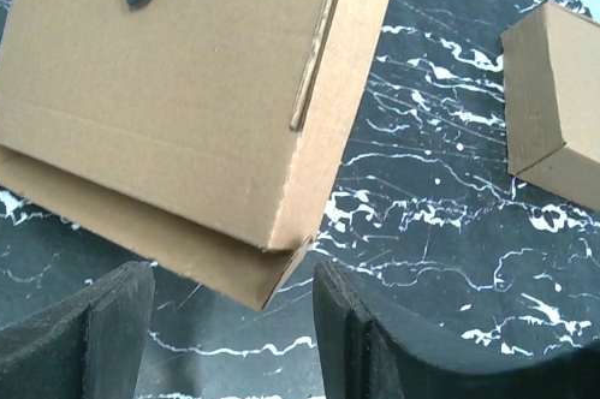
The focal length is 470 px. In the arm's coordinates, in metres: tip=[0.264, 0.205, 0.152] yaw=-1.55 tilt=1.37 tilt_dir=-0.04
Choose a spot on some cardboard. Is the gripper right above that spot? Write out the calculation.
Cardboard: at (570, 100)
Where the gripper would land: (165, 356)
Gap right in the image ≈ 0.311 m
Gap up in the image ≈ 0.211 m
Image right, in the arm's axes = (cos(yaw), sin(yaw)) = (cos(-1.55), sin(-1.55)) = (0.021, -1.000)
Image up, in the arm's axes = (-sin(yaw), cos(yaw)) = (1.000, 0.021)
Move = gap right × image right + gap up × image up = 0.311 × (0.021, -1.000) + 0.211 × (1.000, 0.021) = (0.218, -0.307) m
New position = tip + move = (0.264, 0.205) + (0.218, -0.307) = (0.482, -0.102) m
Length of the move = √(0.218² + (-0.307)²) = 0.377 m
Lined up (within 0.02 m)? 0.377 ≥ 0.02, so no
